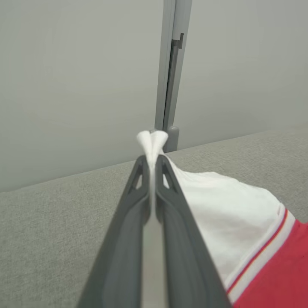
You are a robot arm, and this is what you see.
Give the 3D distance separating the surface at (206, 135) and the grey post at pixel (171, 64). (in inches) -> About 11.4 inches, straight-line.
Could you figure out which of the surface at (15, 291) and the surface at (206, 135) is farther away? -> That would be the surface at (206, 135).
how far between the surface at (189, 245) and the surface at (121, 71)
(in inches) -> Estimated: 19.3 inches.
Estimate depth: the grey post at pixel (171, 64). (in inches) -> 21.7 inches from the camera.
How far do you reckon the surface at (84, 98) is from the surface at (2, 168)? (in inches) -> Roughly 10.8 inches.
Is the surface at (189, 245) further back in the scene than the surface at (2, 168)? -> no
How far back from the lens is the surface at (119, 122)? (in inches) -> I'd estimate 22.5 inches.
